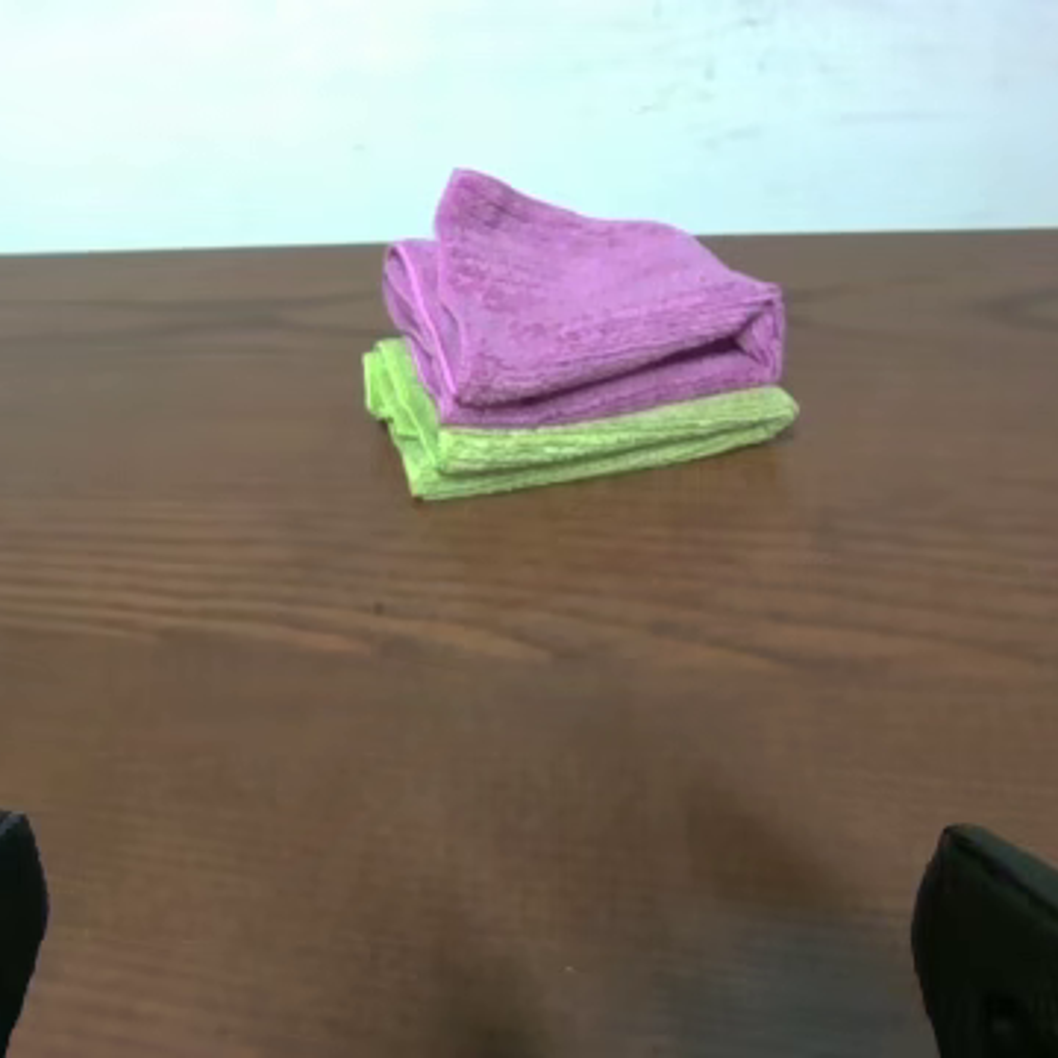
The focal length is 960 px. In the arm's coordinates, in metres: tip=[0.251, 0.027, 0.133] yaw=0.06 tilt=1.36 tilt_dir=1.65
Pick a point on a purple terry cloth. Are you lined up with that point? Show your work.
Purple terry cloth: at (577, 318)
Where the gripper would land if lowered vertically: below the picture
Error right in the picture ≈ 0.033 m
Error up in the picture ≈ 0.288 m
Picture right, in the arm's axes = (cos(yaw), sin(yaw)) = (cos(0.06), sin(0.06)) = (0.998, 0.060)
Picture up, in the arm's axes = (-sin(yaw), cos(yaw)) = (-0.060, 0.998)
Move = error right × picture right + error up × picture up = 0.033 × (0.998, 0.060) + 0.288 × (-0.060, 0.998) = (0.016, 0.289) m
Goal = tip + move = (0.251, 0.027) + (0.016, 0.289) = (0.267, 0.316) m
Distance to move = √(0.016² + 0.289²) = 0.289 m
Lined up (within 0.02 m)? 0.289 ≥ 0.02, so no
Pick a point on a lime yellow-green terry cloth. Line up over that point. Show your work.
Lime yellow-green terry cloth: at (468, 459)
Where the gripper would land if lowered vertically: below the picture
Error right in the picture ≈ -0.012 m
Error up in the picture ≈ 0.254 m
Picture right, in the arm's axes = (cos(yaw), sin(yaw)) = (cos(0.06), sin(0.06)) = (0.998, 0.060)
Picture up, in the arm's axes = (-sin(yaw), cos(yaw)) = (-0.060, 0.998)
Move = error right × picture right + error up × picture up = -0.012 × (0.998, 0.060) + 0.254 × (-0.060, 0.998) = (-0.027, 0.253) m
Goal = tip + move = (0.251, 0.027) + (-0.027, 0.253) = (0.224, 0.280) m
Distance to move = √((-0.027)² + 0.253²) = 0.254 m
Lined up before moving (within 0.02 m)? 0.254 ≥ 0.02, so no
